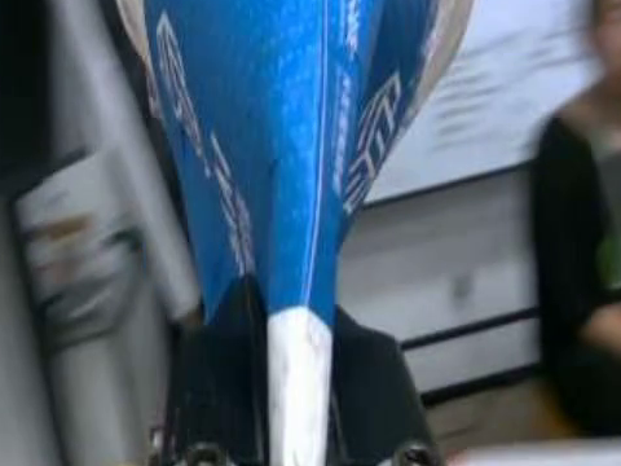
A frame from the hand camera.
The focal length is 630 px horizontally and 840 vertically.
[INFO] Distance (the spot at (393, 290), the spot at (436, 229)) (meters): 0.25
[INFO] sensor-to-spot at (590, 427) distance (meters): 1.56
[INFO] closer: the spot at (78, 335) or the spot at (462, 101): spot at (78, 335)
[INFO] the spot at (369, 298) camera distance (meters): 2.61
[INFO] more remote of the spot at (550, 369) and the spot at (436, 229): spot at (436, 229)
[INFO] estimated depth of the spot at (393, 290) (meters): 2.62
